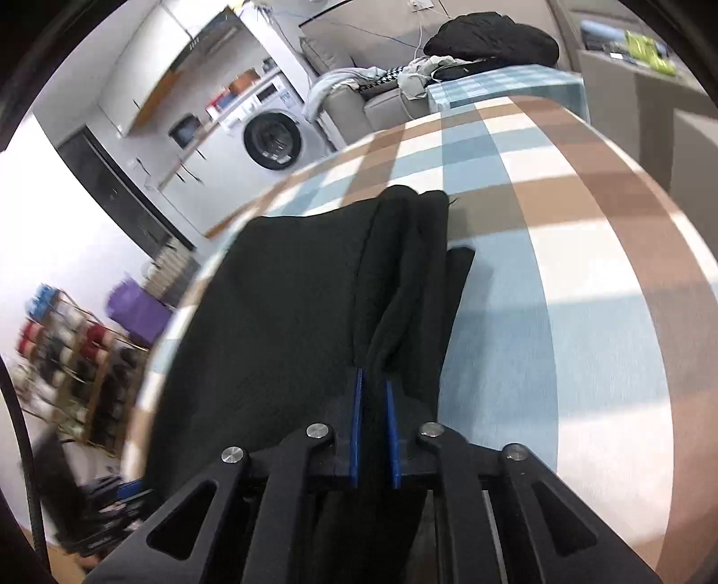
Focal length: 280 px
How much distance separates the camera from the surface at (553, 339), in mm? roughly 113 millimeters
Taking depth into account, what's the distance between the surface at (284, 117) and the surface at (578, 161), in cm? roughly 190.1 centimeters
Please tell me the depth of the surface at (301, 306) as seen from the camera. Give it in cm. roughly 19.1 centimeters
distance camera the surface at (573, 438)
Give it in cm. roughly 8.3 centimeters
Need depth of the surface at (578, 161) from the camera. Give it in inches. roughly 6.6 inches
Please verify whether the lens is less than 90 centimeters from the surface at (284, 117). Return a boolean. false
